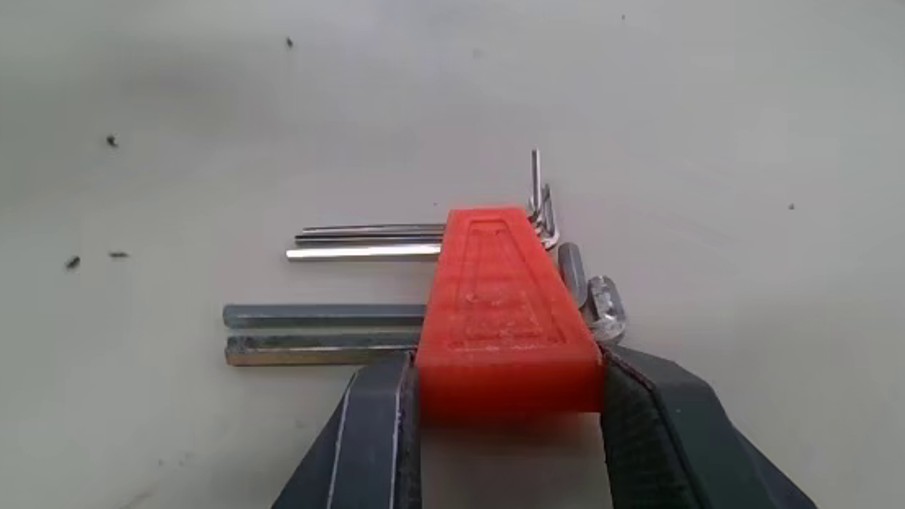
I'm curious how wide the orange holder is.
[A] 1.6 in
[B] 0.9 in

[B]

